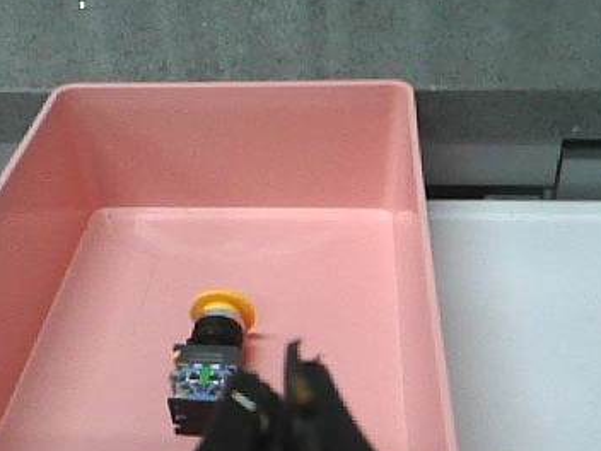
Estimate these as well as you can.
the surface at (352, 441) further from lens than the surface at (214, 260) Answer: No
Compute the depth difference, the surface at (465, 236) minus the surface at (313, 407). Answer: Estimated 47.9 cm.
Does the surface at (477, 404) fall at a range of less than 20 cm from the camera? Answer: No
Need the closer of the surface at (381, 146) and the surface at (403, 330) to the camera. Answer: The surface at (403, 330) is nearer the lens.
